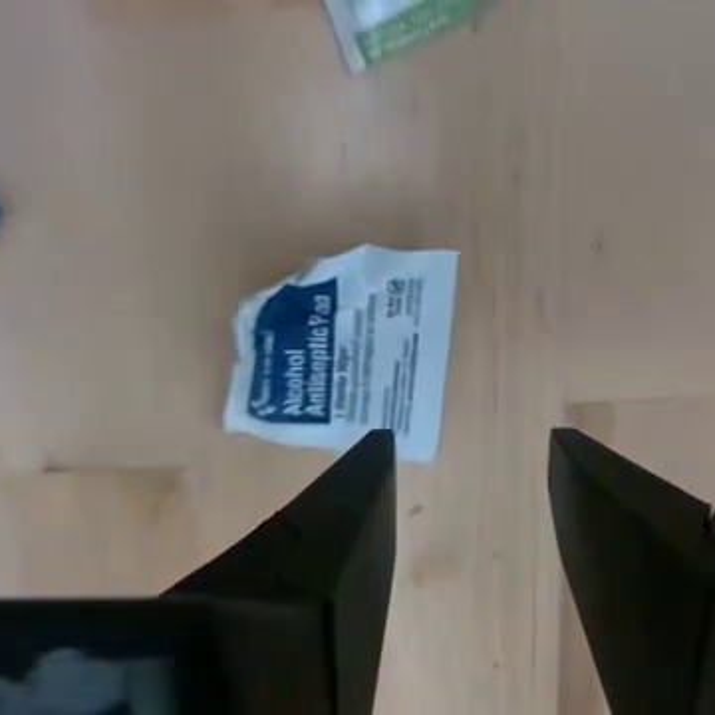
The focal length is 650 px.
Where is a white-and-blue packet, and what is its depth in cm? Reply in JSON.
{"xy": [340, 358], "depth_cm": 13.4}
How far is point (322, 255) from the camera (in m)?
0.131
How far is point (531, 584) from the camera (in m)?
0.165
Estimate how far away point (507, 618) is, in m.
0.169
